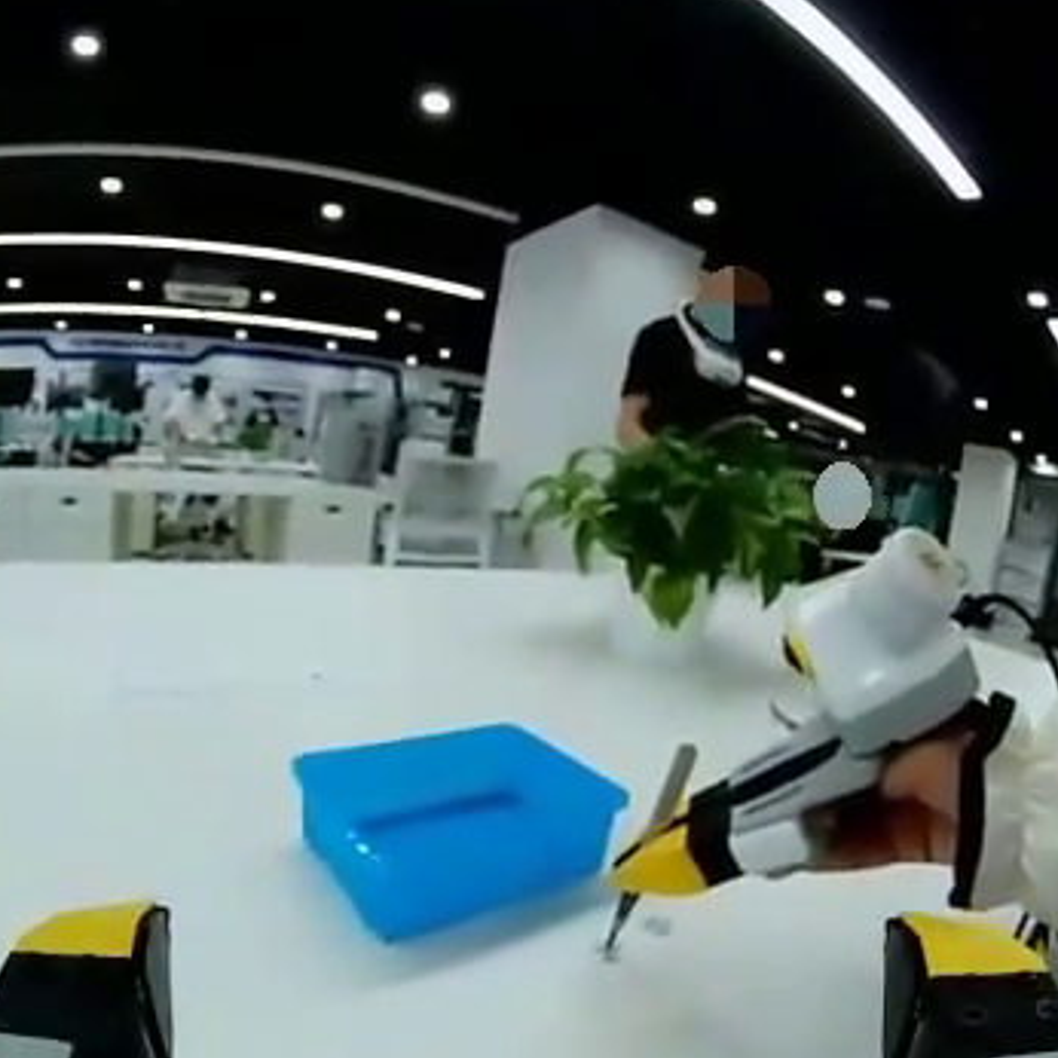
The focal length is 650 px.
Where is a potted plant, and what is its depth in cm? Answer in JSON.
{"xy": [704, 512], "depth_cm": 73.4}
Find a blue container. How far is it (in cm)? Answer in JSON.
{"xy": [447, 827], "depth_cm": 39.6}
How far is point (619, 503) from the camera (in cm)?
80.9
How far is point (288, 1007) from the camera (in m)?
0.228
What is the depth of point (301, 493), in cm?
258.9
